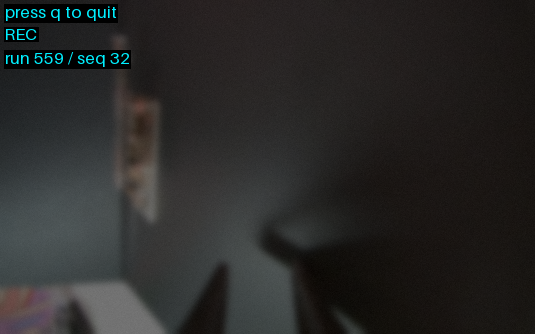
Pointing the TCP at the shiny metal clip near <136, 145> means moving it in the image up.
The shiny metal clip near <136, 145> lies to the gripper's left.
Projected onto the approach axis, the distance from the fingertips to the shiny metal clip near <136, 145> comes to 73 mm.
